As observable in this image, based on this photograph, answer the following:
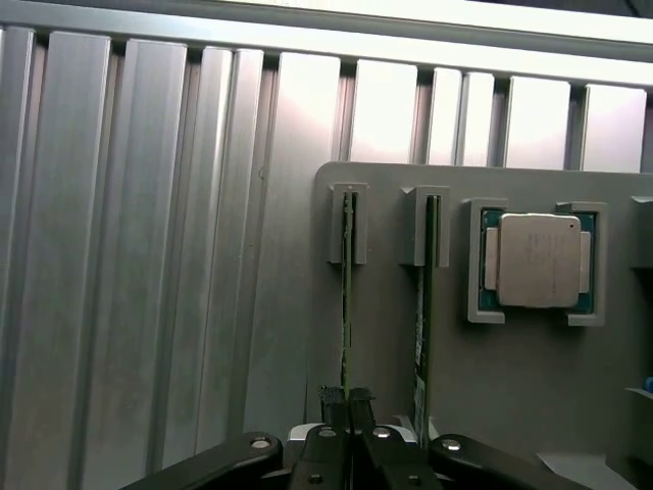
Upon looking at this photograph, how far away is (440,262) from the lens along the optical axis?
176 mm

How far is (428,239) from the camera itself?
0.176 metres

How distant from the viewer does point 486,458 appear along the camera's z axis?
8.6 centimetres

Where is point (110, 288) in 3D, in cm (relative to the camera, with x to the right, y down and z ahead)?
(-10.9, 2.0, 20.3)

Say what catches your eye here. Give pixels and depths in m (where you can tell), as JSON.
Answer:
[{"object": "grey holder plate", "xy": [389, 378], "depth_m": 0.196}, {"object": "square silver processor chip", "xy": [537, 259], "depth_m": 0.184}, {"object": "ram", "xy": [346, 295]}]

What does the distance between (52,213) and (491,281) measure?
8.67 inches

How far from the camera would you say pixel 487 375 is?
7.77 inches

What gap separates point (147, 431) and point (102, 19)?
21.2 centimetres

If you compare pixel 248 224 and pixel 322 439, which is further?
pixel 248 224

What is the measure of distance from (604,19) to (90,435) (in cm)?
34.2

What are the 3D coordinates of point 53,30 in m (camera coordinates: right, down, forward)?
(-0.141, -0.114, 0.206)

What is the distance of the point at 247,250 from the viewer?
0.669 feet

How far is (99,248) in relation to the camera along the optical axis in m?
0.204

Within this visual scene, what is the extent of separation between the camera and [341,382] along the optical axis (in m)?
0.189

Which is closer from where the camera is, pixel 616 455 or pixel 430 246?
pixel 430 246

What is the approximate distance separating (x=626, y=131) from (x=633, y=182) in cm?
2.8

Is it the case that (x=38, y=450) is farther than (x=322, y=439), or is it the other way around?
(x=38, y=450)

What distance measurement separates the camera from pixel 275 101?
0.206 meters
